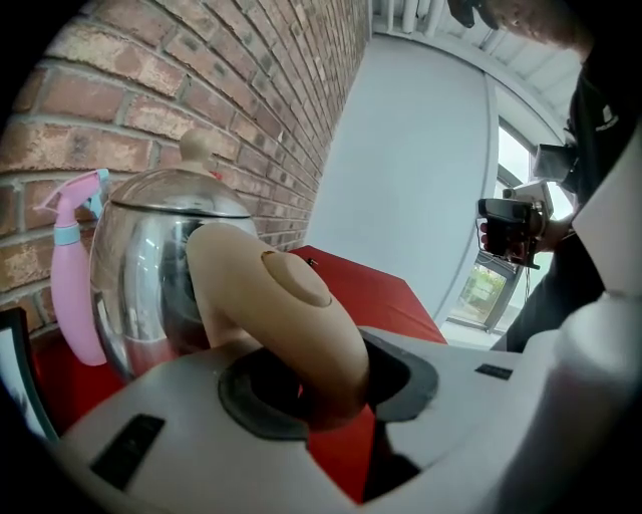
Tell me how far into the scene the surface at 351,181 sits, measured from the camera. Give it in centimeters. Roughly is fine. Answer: The surface at 351,181 is at a depth of 84 cm.
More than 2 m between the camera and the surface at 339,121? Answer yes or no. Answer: No
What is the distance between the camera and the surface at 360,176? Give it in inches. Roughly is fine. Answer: The distance between the lens and the surface at 360,176 is 32 in.
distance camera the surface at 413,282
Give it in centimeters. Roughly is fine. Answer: The z-distance from the camera to the surface at 413,282 is 87 cm.
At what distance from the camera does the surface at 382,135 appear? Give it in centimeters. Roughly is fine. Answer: The z-distance from the camera to the surface at 382,135 is 74 cm.
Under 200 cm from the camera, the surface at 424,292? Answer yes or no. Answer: Yes
